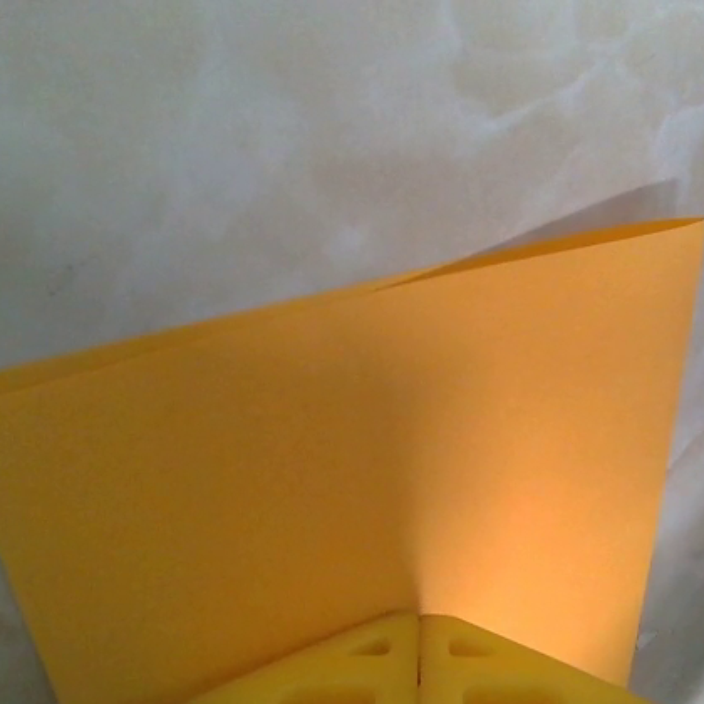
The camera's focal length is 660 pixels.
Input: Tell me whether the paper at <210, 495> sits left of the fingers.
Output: Yes
